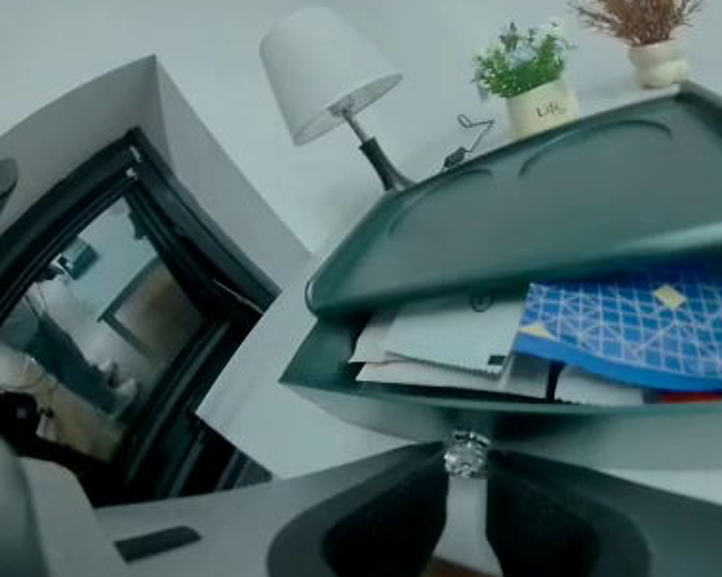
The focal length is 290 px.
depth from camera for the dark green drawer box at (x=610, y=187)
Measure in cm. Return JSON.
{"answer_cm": 7.9}
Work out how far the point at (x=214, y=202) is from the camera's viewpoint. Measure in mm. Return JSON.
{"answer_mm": 772}
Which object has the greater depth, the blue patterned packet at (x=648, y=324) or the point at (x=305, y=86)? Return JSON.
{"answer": "point at (x=305, y=86)"}
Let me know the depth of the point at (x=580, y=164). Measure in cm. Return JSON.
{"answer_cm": 10.4}
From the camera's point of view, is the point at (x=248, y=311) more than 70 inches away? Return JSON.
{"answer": false}
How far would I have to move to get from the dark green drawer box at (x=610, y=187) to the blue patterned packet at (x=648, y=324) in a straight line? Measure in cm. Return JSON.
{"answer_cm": 5.9}
